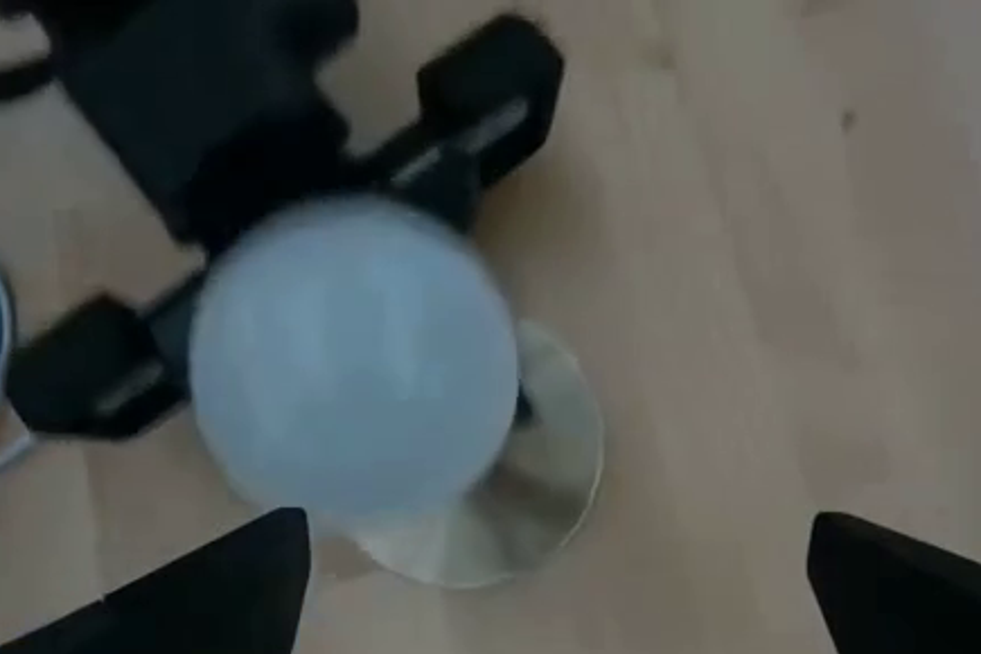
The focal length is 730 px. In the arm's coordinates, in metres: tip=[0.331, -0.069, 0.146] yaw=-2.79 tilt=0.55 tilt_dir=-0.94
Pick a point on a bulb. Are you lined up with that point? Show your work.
Bulb: at (352, 341)
Spot straight below the gripper: (587, 533)
Offset right in the image ≈ -0.038 m
Offset up in the image ≈ 0.034 m
Image right, in the arm's axes = (cos(yaw), sin(yaw)) = (cos(-2.79), sin(-2.79)) = (-0.939, -0.344)
Image up, in the arm's axes = (-sin(yaw), cos(yaw)) = (0.344, -0.939)
Move = offset right × image right + offset up × image up = -0.038 × (-0.939, -0.344) + 0.034 × (0.344, -0.939) = (0.047, -0.019) m
Goal = tip + move = (0.331, -0.069) + (0.047, -0.019) = (0.378, -0.088) m
Distance to move = √(0.047² + (-0.019)²) = 0.051 m
Lined up (within 0.02 m)? 0.051 ≥ 0.02, so no
